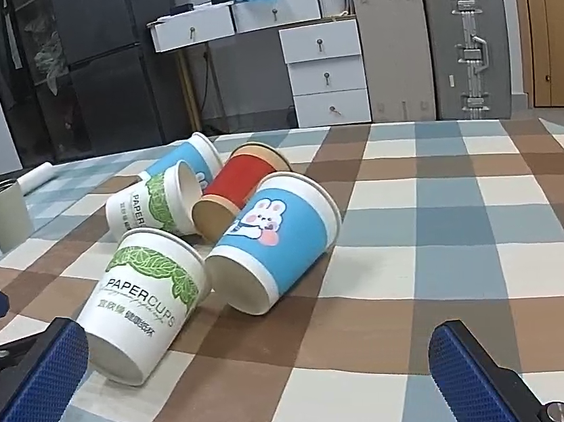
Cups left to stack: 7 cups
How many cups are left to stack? There are 7 cups left to stack.
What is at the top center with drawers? It is a white set of drawers.
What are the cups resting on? The cups are resting on a checkered cloth.
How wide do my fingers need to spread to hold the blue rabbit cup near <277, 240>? approximately 0.060 m
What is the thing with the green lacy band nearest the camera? It is a paper cup.
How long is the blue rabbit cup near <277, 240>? approximately 0.104 m
